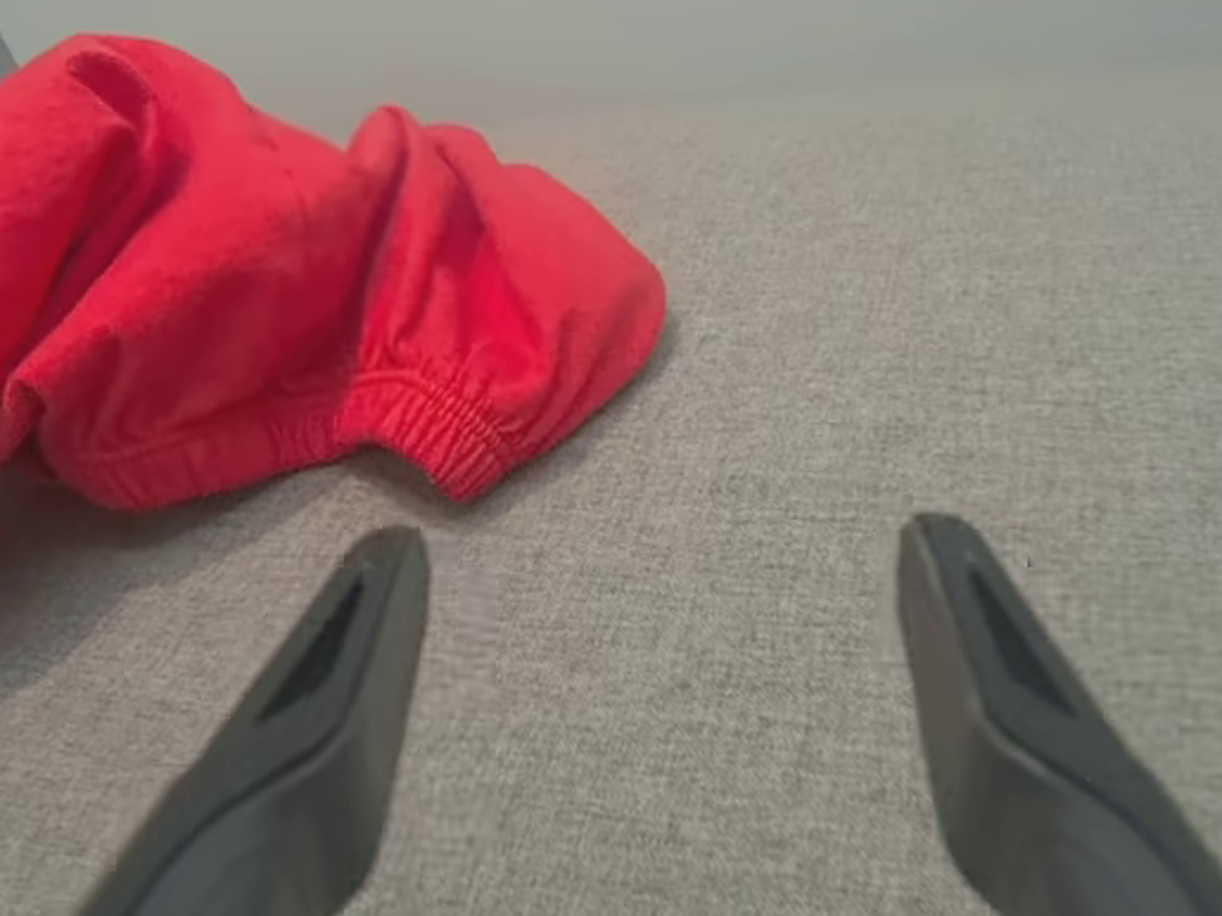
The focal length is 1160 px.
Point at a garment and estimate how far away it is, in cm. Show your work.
Location: (124, 285)
Edge pixels: (46, 52), (175, 504)
Apparent span = √((175 − 46)² + (504 − 52)²) = 470 px
Real span ≈ 9.8 cm
Depth = focal length × real span / apparent span = 1160 × 9.8 / 470 = 24.2 cm
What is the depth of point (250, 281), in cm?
23.6
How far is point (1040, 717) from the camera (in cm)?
8.3
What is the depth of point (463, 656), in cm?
21.4
